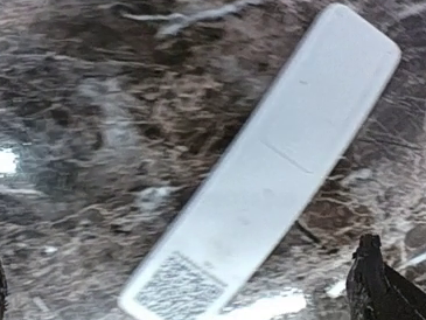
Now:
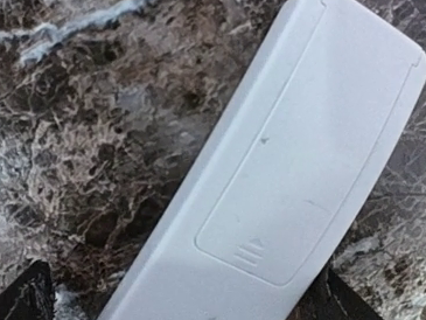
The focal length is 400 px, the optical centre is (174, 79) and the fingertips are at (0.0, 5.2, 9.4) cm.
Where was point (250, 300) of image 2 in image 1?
[289, 181]
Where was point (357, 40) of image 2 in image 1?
[356, 35]
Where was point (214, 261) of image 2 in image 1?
[271, 151]
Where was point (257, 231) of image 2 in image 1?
[297, 135]
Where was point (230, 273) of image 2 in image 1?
[279, 162]
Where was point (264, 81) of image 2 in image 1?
[304, 54]
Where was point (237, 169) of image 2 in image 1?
[288, 97]
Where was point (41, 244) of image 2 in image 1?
[157, 152]
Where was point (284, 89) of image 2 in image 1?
[315, 57]
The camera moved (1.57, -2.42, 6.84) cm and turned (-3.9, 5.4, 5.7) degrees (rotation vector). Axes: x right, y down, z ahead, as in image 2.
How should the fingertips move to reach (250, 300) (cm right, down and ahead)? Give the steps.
Match in image 1: (289, 181)
Lens distortion: too large to triangulate
Depth ≈ 7.6 cm
Right of the camera ≈ 1.6 cm
Down from the camera ≈ 4.8 cm
From the fingertips = (right, down, depth) - fingertips = (1.6, 4.8, 7.6) - (0.0, 5.2, 9.4) = (1.6, -0.4, -1.8) cm
If I closed now, would that point be between the fingertips? maybe
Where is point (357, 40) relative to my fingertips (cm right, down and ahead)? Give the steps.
Match in image 1: (356, 35)
Lens distortion: too large to triangulate
Depth ≈ 7.6 cm
Right of the camera ≈ 3.8 cm
Down from the camera ≈ -0.8 cm
From the fingertips = (right, down, depth) - fingertips = (3.8, -0.8, 7.6) - (0.0, 5.2, 9.4) = (3.8, -6.0, -1.8) cm
If I closed now, would that point be between the fingertips? no
